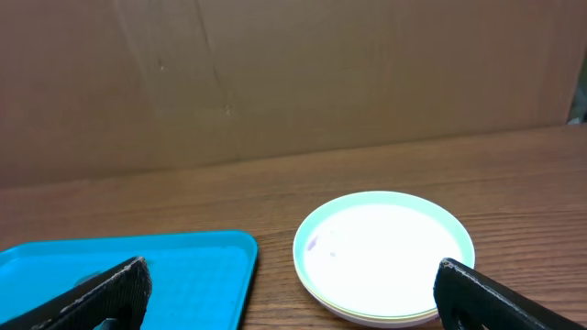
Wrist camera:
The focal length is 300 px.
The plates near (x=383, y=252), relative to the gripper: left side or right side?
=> right
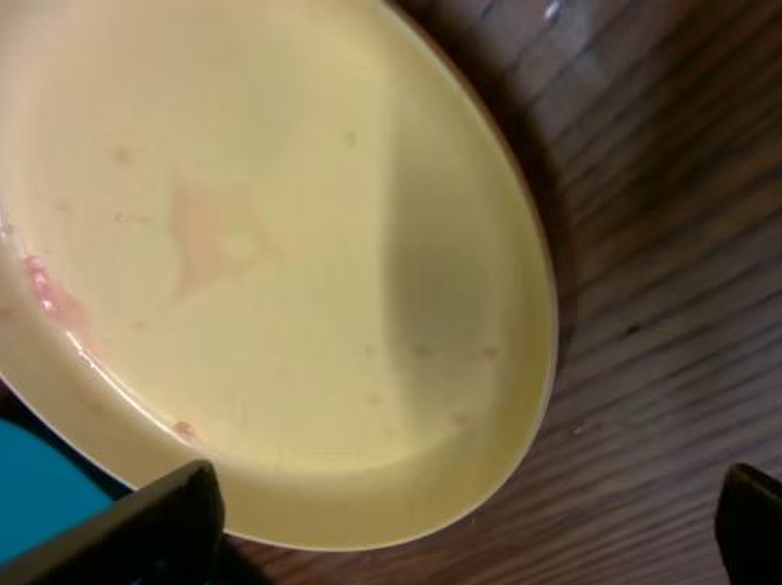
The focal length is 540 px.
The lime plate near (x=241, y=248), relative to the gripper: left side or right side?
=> left
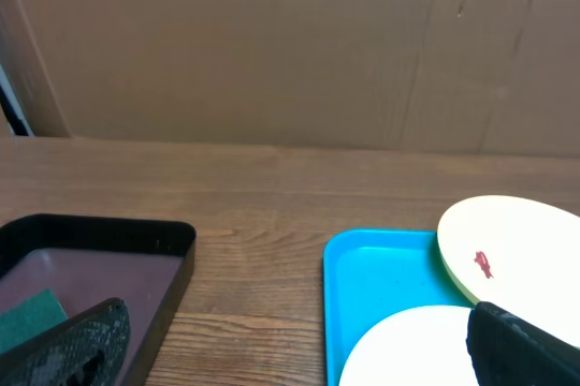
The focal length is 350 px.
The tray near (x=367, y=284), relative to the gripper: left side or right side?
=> right
